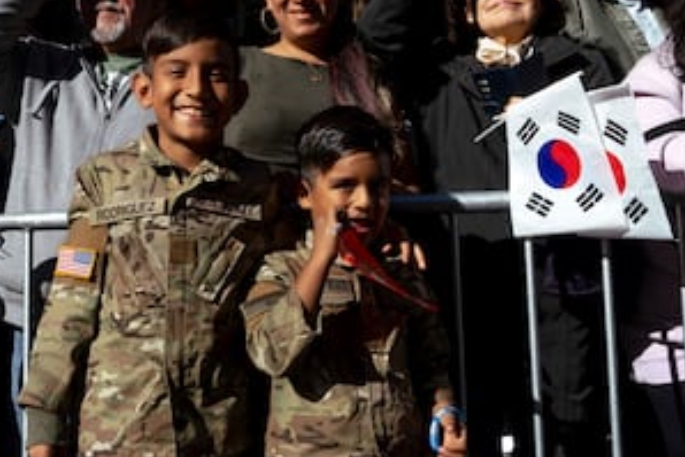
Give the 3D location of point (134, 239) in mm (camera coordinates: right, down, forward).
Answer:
(-502, 28, 2486)

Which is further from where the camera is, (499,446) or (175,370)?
(499,446)

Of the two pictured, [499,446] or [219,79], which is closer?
[219,79]

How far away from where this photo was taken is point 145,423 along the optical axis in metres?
2.38

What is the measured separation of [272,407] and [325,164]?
597 mm

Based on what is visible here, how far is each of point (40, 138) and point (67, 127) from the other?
102 millimetres

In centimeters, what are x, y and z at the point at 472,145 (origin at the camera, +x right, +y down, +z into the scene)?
(39, -25, 313)

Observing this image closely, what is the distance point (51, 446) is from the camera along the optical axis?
2.38m

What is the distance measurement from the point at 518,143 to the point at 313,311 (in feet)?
2.51

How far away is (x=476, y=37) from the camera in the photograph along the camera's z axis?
11.0ft

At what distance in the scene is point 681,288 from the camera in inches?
111

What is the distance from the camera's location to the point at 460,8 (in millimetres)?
3324

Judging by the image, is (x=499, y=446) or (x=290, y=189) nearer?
(x=290, y=189)

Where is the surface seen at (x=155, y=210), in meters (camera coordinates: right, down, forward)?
(-0.45, -0.04, 2.48)

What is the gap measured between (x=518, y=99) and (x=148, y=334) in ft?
4.32

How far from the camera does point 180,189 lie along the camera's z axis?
8.14 feet

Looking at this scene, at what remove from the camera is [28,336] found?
2.95 meters

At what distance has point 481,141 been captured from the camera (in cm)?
312

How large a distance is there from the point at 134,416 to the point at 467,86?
4.76ft

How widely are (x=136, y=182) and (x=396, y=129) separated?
0.76 meters

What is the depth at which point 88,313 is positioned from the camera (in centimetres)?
245
